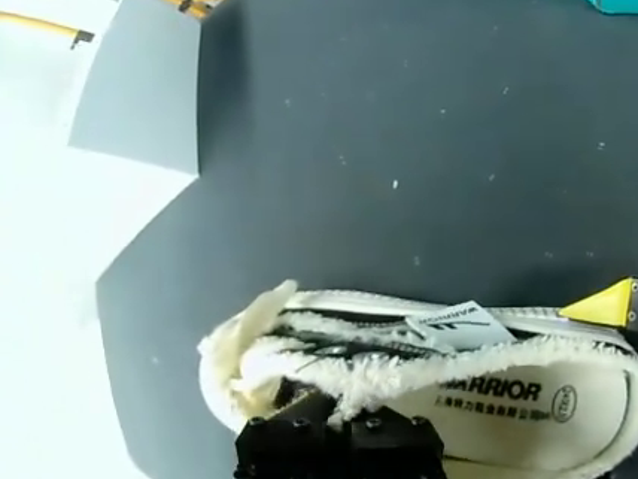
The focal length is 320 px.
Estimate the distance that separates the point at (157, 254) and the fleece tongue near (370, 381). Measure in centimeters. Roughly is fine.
Roughly 33 centimeters.
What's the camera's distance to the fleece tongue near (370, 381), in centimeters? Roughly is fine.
Close to 8 centimeters.
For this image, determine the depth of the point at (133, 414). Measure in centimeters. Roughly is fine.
Approximately 38 centimeters.
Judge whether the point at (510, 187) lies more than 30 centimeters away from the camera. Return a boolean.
false
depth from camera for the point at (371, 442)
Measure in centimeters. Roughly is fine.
Roughly 8 centimeters from the viewpoint.
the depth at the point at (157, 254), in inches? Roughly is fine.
Around 13 inches.
